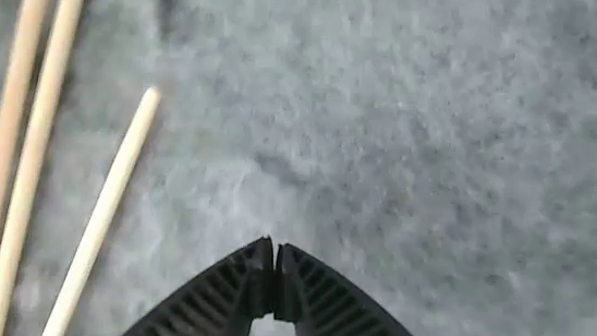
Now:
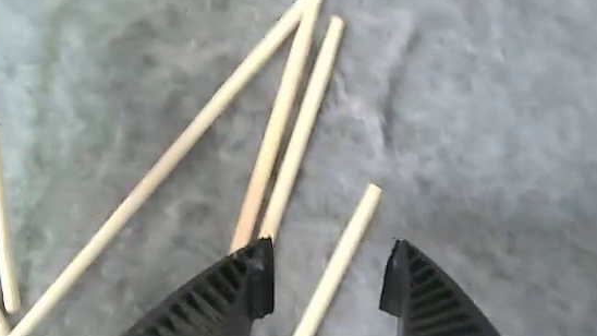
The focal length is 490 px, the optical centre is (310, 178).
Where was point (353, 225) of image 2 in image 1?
[133, 135]
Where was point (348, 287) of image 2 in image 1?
[130, 205]
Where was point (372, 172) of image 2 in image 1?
[149, 70]
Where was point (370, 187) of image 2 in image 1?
[147, 93]
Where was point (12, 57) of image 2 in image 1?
out of view
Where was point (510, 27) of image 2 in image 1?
out of view
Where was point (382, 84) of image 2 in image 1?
out of view
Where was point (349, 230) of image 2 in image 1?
[128, 142]
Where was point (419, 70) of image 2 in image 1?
out of view
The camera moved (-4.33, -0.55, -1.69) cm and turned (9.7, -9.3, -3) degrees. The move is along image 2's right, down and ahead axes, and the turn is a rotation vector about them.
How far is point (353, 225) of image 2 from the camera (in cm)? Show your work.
Same point in image 1: (133, 135)
Lens distortion: small
Without the rotation = (133, 135) rotated by (-9.7, 9.3, 3) degrees = (219, 212)
Parallax in x = 219 - 353 = -134 px
Pixels from centre = 219 - 310 = -91 px
Depth = (focal length * move right - pixels from centre * move ahead) / parallax = (490 * (-4.33) - (-91) * (-1.69)) / (-134) = (-2121.7 - 153.79) / (-134) = -2275.49 / (-134) = 17.0 cm
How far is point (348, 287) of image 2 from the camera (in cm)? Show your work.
Same point in image 1: (130, 205)
Lens distortion: small
Without the rotation = (130, 205) rotated by (-9.7, 9.3, 3) degrees = (210, 279)
Parallax in x = 210 - 348 = -138 px
Pixels from centre = 210 - 310 = -100 px
Depth = (focal length * move right - pixels from centre * move ahead) / parallax = (490 * (-4.33) - (-100) * (-1.69)) / (-138) = (-2121.7 - 169) / (-138) = -2290.7 / (-138) = 16.6 cm
